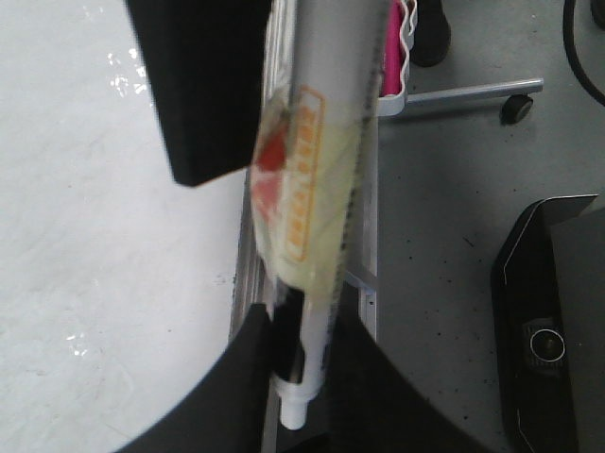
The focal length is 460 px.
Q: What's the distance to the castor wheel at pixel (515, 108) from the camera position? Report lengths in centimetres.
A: Roughly 103.3 cm.
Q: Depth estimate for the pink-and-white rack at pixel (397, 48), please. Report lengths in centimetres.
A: Close to 38.3 cm.
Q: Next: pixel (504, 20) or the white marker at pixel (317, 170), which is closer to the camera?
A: The white marker at pixel (317, 170) is closest.
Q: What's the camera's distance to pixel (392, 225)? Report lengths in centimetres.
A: Somewhere near 105.7 cm.
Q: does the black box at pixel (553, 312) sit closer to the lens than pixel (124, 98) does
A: No
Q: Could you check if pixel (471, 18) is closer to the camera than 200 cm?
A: Yes
